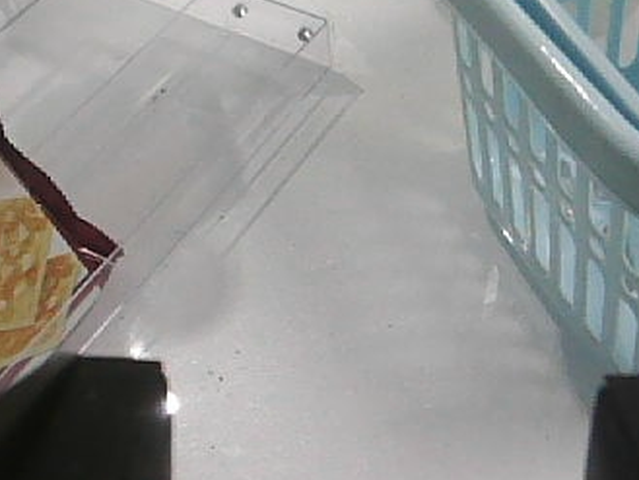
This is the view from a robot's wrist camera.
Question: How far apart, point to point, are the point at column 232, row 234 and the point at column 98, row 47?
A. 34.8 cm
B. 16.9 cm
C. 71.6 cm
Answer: B

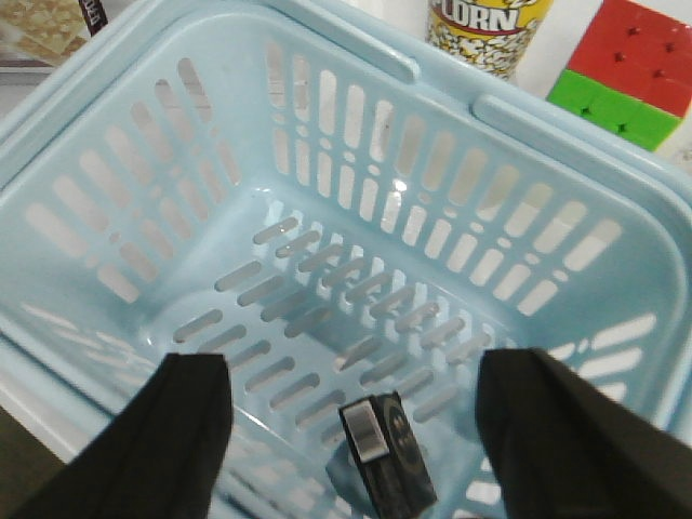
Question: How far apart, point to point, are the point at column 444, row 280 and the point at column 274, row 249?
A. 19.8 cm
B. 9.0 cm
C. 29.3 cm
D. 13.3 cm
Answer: D

